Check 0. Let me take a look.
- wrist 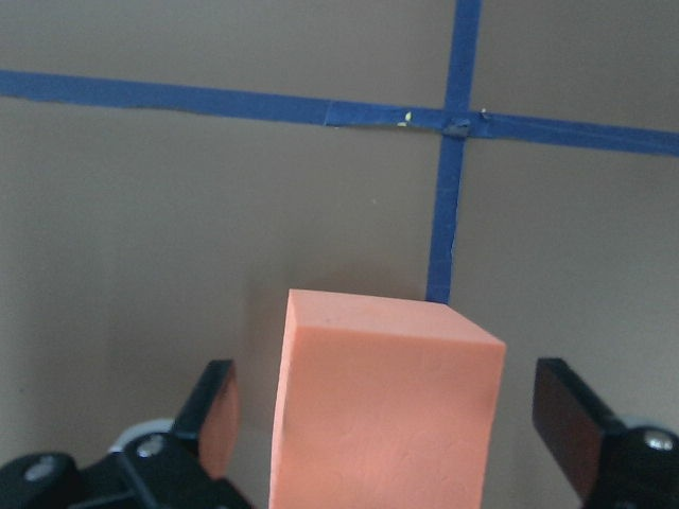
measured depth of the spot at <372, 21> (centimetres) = 18.7
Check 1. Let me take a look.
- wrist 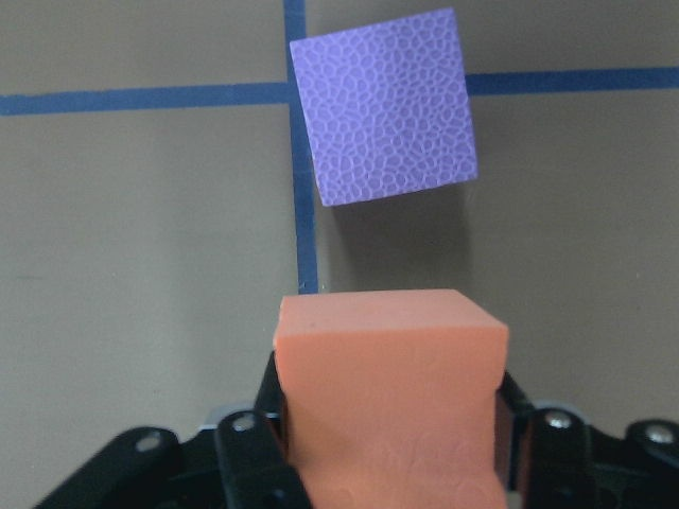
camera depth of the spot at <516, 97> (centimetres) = 23.6
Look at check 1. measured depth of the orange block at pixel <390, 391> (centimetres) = 13.4
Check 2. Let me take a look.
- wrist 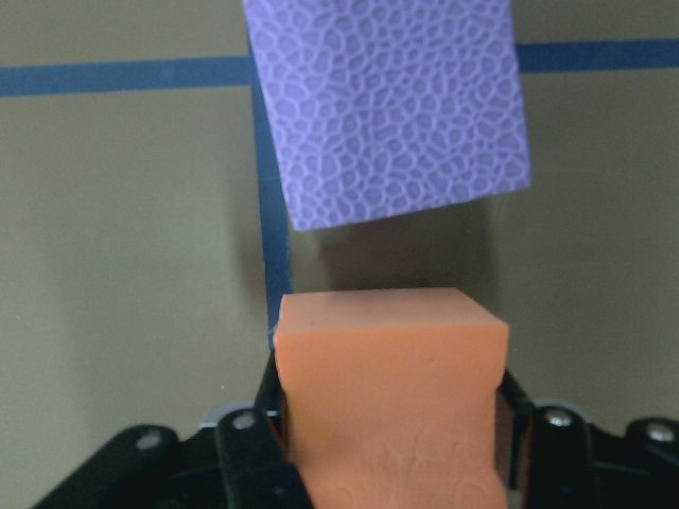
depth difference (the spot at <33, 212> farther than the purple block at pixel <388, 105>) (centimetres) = 6.8
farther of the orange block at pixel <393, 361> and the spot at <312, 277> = spot at <312, 277>
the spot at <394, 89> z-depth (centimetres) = 11.3
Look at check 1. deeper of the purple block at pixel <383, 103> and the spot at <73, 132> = spot at <73, 132>
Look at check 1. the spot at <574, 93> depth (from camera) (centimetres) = 23.5
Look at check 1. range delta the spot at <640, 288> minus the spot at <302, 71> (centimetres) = 8.1
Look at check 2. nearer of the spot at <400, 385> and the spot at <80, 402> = spot at <400, 385>
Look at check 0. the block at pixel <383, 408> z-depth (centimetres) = 13.8
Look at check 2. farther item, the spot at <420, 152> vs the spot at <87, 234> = spot at <87, 234>
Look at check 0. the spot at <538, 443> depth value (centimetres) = 21.1
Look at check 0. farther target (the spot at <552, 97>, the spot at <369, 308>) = spot at <552, 97>
